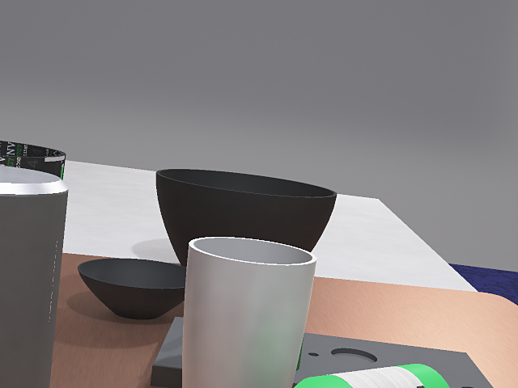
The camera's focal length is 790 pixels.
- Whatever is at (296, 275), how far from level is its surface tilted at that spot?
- 89 degrees.
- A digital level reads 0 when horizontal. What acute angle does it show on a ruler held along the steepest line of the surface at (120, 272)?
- 50 degrees.
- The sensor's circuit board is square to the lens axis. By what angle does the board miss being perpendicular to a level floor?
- 7 degrees.
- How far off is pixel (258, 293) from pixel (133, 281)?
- 25.3 centimetres.
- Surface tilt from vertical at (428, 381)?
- 64 degrees.
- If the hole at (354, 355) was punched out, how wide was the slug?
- 2.8 centimetres.
